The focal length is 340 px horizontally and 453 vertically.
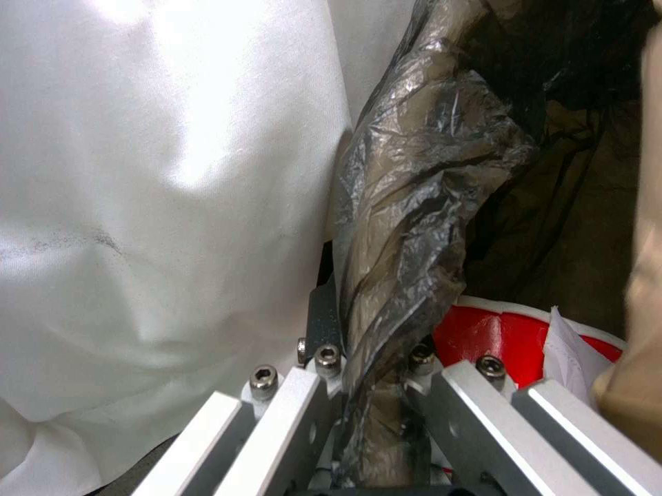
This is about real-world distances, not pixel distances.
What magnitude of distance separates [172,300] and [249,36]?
76mm

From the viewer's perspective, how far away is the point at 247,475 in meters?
0.069

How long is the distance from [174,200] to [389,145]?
0.069 meters

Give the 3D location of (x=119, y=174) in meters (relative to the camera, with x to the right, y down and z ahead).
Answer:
(-0.065, -0.018, 0.103)

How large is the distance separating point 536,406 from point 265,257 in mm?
91

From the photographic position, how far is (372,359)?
3.68 inches

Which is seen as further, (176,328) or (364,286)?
(176,328)

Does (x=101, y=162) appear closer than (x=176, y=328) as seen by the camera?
Yes

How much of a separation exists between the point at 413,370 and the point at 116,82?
106 mm

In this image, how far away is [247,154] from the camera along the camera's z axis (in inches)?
4.17

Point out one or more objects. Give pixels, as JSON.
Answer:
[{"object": "red-and-white wrapper", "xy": [496, 333]}]

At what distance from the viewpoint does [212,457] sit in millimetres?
76

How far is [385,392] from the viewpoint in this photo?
0.098 metres

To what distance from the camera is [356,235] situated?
0.102m

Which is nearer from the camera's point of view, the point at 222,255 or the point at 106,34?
the point at 106,34

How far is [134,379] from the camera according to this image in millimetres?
151

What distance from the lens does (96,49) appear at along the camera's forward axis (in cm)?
8.9

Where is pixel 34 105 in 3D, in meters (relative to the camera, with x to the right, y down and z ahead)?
(-0.081, -0.030, 0.091)
